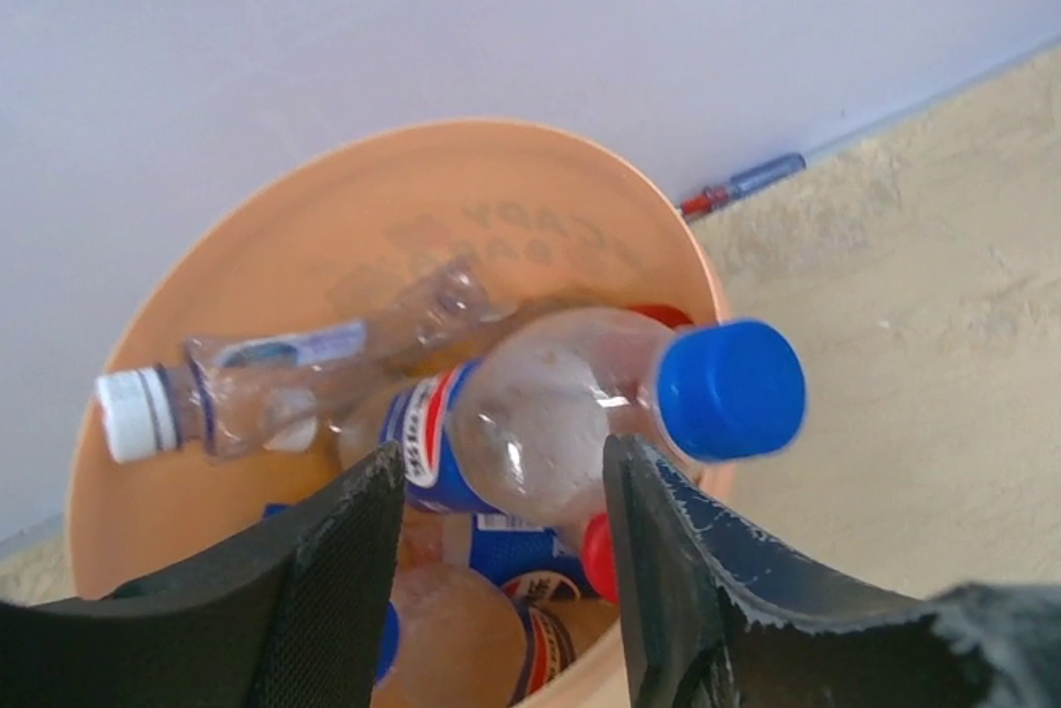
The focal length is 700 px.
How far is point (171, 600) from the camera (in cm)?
6.5
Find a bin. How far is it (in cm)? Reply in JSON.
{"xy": [505, 191], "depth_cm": 31.4}
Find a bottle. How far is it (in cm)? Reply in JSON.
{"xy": [241, 400], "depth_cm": 26.2}
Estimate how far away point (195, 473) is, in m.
0.287
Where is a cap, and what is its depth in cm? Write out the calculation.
Location: (729, 376)
Edges: (658, 406), (803, 376)
Span in the image = sqrt((803 - 658)^2 + (406 - 376)^2) = 148 px
True span: about 3.1 cm
Depth = focal length * true span / span in the image = 700 * 3.1 / 148 = 14.7 cm
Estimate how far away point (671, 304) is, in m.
0.263
